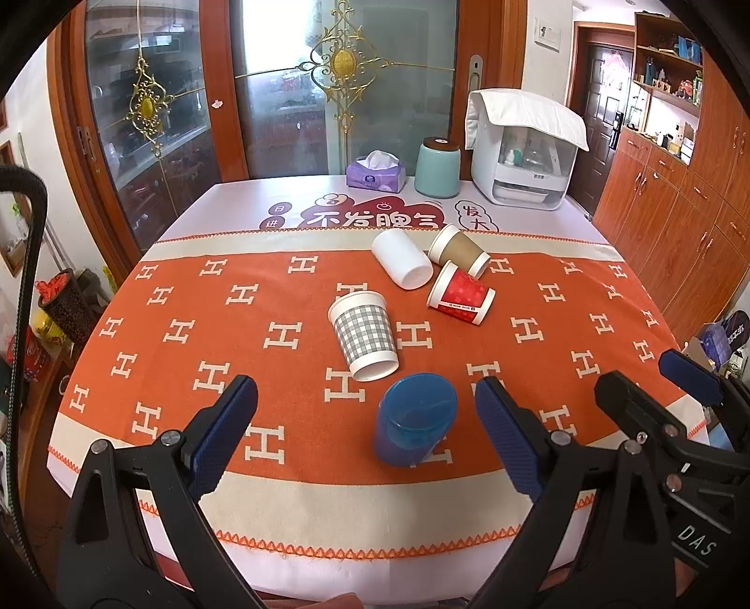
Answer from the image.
farther one between the teal canister at [438, 167] and the orange cloth at [235, 328] = The teal canister.
est. length of the white cup at [402, 258] = 128 millimetres.
camera proximity the brown cup at [458, 251] vs the blue plastic cup at [415, 417] = The blue plastic cup.
the white cup at [402, 258] grip opening = 72 millimetres.
depth reading for the purple tissue box at [376, 176] = 803 millimetres.
sensor-to-red cup at [461, 294] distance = 425 millimetres.
